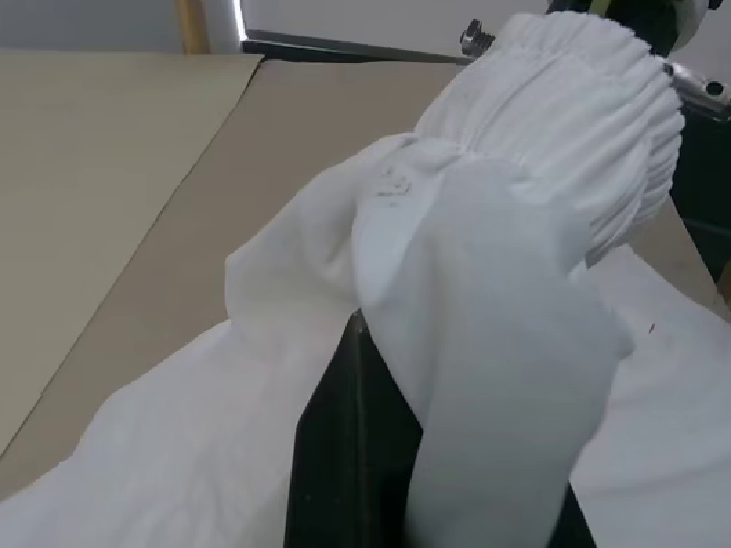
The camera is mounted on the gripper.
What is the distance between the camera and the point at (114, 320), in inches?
I'd estimate 13.1 in.

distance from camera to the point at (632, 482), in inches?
It's roughly 8.9 in from the lens.

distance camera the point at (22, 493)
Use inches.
Approximately 8.0 in.

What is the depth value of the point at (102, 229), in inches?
Its depth is about 16.3 in.

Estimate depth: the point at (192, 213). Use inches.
16.9 in from the camera.

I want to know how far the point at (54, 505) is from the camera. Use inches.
Depth: 7.8 in.

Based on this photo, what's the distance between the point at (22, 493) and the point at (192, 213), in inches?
They're about 10.3 in apart.

